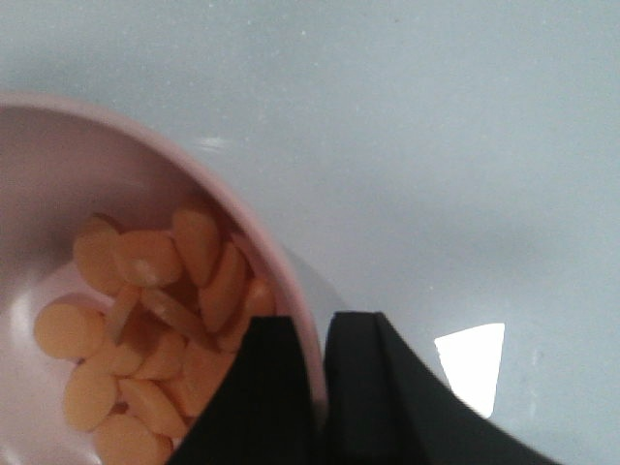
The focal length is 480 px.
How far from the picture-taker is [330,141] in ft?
0.54

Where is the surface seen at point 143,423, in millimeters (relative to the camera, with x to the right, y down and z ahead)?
(-51, 63, 150)

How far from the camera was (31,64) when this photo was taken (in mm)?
170

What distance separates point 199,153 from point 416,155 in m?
0.07

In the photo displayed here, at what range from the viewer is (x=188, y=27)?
163mm

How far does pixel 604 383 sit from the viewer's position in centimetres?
16.3

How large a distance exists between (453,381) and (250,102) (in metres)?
0.12

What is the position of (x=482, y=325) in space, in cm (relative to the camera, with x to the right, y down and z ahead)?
(6.0, 3.5, 16.4)

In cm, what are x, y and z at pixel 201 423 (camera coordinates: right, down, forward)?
(-1.7, 3.3, 7.8)

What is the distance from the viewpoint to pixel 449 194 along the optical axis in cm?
16.1

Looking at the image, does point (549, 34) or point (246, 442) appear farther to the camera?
point (549, 34)

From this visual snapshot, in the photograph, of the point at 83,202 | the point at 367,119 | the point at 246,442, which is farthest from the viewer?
the point at 367,119

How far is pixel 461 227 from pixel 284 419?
0.341 ft

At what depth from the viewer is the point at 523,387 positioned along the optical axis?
0.17 m

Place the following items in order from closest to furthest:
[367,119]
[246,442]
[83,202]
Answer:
1. [246,442]
2. [83,202]
3. [367,119]

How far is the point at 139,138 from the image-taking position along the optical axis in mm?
113

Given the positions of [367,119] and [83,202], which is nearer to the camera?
[83,202]

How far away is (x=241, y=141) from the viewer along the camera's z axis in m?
0.17

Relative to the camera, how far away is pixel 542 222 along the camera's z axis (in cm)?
16.0

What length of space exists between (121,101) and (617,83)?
166 mm

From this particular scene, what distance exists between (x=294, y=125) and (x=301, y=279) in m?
0.05

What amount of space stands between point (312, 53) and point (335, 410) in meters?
0.12

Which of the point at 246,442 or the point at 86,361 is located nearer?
the point at 246,442
